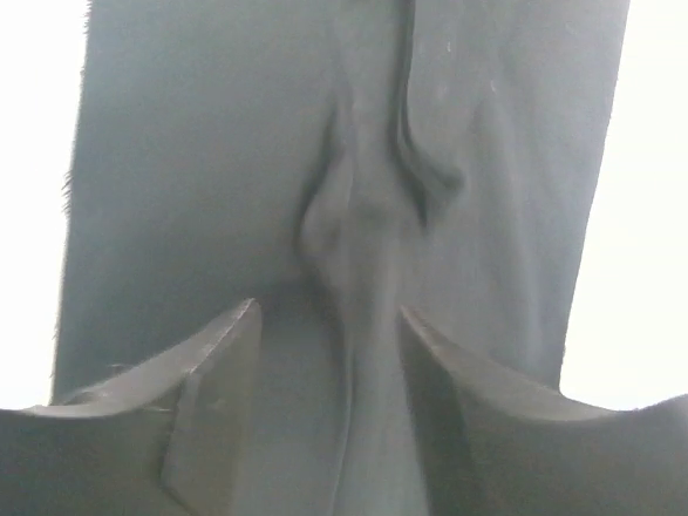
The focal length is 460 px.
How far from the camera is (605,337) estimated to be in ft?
0.84

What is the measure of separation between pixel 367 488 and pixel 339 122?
0.529 ft

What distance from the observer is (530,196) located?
21.5 cm

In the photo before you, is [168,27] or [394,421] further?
[394,421]

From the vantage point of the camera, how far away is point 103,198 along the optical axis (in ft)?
0.53

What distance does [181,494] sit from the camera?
82mm

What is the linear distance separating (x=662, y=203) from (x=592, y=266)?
0.06m

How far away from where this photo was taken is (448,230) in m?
0.20

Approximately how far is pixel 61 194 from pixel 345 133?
0.344 feet

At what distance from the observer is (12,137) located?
14.9 cm

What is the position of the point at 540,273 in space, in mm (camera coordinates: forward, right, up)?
(227, 96, -8)

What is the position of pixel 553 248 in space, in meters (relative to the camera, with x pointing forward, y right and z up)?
(0.228, 0.103, 0.005)

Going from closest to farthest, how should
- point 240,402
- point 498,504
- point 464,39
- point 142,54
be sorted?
point 498,504, point 240,402, point 142,54, point 464,39

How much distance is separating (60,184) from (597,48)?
24.0cm

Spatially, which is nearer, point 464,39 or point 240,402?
point 240,402

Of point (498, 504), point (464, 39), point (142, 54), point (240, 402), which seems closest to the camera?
point (498, 504)

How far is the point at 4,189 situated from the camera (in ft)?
0.50

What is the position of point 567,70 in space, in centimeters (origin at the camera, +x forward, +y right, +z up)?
(21.5, 10.4, 8.7)

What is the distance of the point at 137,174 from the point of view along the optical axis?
0.16 m

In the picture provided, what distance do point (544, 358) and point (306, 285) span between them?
0.14 m

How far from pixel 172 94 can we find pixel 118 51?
0.02 meters

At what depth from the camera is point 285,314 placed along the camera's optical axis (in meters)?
0.18

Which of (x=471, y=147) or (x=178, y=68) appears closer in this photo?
(x=178, y=68)
